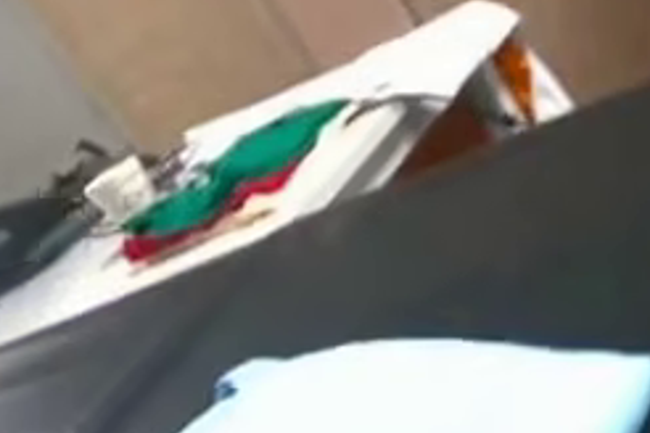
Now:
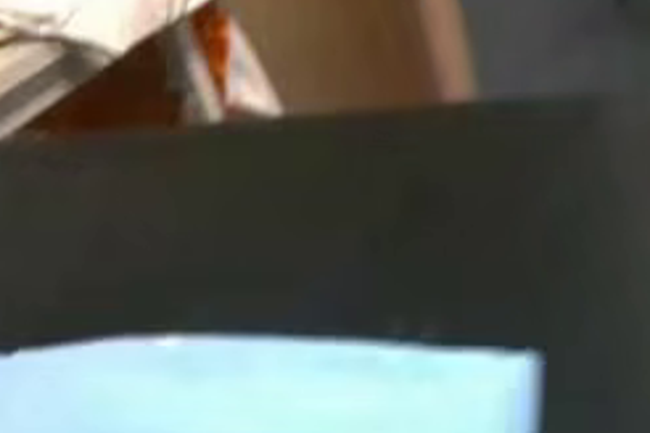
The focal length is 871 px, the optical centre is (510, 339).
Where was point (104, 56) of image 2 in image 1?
[438, 101]
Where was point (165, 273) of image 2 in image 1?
[633, 228]
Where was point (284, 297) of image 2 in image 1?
out of view
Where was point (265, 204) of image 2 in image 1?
out of view
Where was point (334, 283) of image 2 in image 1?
out of view
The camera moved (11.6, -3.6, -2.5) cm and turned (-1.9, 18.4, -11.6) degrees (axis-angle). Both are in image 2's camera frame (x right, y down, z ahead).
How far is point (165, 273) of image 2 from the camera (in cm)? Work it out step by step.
In image 1: (633, 228)
Lens distortion: small
With the camera's turn undone = (633, 228) rotated by (1.9, -18.4, 11.6) degrees = (376, 197)
Shift in x = 376 - 165 = 211 px
Pixels from centre = 376 - 510 = -134 px
Depth = (focal length * move right - pixels from centre * move ahead) / shift = (871 * 11.6 - (-134) * (-2.5)) / 211 = (10103.6 - 335) / 211 = 9768.6 / 211 = 46.3 cm
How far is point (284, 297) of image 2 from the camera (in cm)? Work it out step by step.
In image 1: out of view, so can't triangulate
Depth ≈ 41.9 cm
